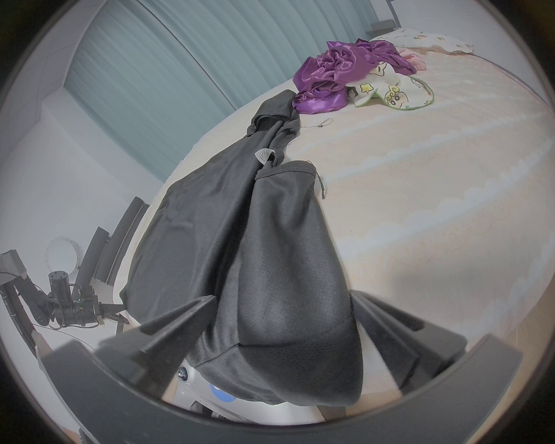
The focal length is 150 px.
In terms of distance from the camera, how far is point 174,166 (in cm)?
184.4

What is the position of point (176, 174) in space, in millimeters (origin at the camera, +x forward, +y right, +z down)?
(712, -556, -265)

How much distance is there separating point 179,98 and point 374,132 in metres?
1.930

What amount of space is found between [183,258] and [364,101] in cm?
36.2

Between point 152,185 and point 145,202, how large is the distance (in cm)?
31.7

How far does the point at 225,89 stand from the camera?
3.681 ft

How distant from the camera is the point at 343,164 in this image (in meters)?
0.144

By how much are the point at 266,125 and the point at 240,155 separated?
0.087 m

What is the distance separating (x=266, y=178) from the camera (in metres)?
0.152

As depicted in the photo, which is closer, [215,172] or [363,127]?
[363,127]

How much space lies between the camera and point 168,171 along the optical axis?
190.0 centimetres

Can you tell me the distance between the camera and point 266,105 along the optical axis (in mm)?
264

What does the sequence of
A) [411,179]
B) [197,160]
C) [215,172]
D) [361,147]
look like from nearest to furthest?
[411,179] → [361,147] → [215,172] → [197,160]

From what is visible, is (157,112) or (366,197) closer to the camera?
(366,197)

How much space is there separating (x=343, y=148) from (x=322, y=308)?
0.167m

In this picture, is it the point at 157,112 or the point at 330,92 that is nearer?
the point at 330,92

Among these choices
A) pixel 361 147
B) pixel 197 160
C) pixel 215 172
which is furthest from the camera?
pixel 197 160

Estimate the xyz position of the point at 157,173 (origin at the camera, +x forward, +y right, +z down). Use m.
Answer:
(1.895, -1.862, -0.764)

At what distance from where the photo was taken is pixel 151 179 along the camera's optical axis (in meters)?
1.839

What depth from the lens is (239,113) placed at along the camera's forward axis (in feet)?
2.639

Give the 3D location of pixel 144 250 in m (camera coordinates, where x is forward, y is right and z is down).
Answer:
(0.319, -0.357, 0.075)

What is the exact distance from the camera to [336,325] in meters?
0.071

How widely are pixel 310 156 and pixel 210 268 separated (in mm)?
169
